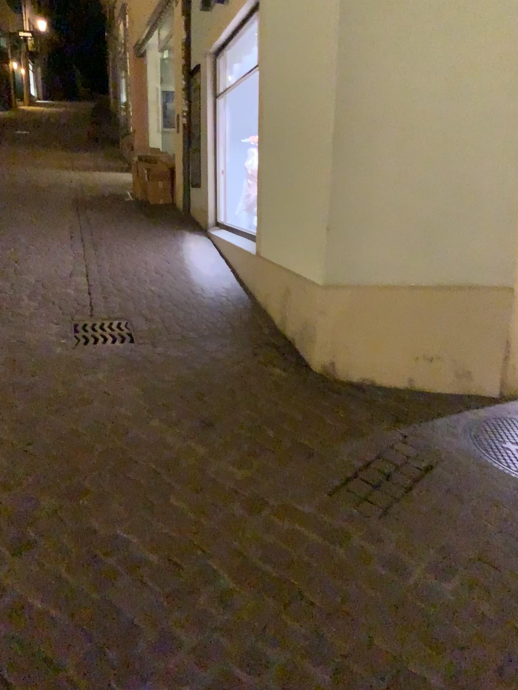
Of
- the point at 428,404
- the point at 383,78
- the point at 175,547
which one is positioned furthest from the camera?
the point at 428,404

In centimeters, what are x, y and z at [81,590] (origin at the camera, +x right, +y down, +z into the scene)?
(-50, 72, 163)

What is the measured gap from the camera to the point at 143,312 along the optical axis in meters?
4.05

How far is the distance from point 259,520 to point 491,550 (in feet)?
2.63

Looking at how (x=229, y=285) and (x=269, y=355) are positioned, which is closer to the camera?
(x=269, y=355)

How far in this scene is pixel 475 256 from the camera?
10.1ft

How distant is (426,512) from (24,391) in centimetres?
192

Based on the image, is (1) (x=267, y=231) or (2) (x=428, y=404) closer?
(2) (x=428, y=404)

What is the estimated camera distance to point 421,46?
2.80 metres

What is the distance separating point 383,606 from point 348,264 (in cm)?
185

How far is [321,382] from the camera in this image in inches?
123

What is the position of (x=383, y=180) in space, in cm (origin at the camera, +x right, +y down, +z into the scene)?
(64, -81, 294)

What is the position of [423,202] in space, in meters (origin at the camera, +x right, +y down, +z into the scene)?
(0.86, -0.70, 2.97)

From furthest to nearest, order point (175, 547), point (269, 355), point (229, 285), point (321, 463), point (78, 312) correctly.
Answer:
point (229, 285) → point (78, 312) → point (269, 355) → point (321, 463) → point (175, 547)

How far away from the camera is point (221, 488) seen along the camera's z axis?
2164 millimetres

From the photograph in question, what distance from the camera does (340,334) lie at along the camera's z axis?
3.16m

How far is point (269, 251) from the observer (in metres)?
4.12

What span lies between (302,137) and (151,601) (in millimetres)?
2510

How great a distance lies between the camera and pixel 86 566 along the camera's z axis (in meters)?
1.72

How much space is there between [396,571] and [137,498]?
3.01 feet

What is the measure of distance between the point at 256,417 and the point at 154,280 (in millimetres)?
2470

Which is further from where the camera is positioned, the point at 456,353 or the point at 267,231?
the point at 267,231

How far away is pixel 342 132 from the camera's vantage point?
2.93 metres
